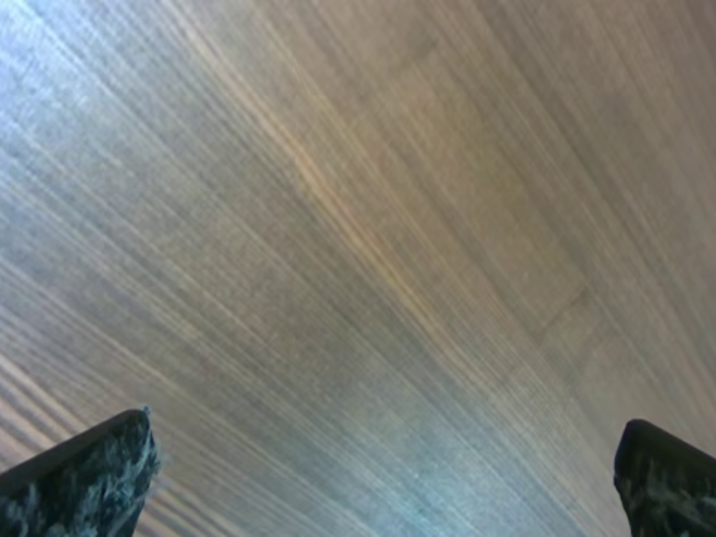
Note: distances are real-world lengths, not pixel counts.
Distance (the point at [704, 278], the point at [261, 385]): 312 mm
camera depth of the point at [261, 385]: 214 mm
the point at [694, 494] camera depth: 69 mm
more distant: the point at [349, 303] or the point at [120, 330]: The point at [349, 303]
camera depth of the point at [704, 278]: 325 mm
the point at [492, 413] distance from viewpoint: 263 mm
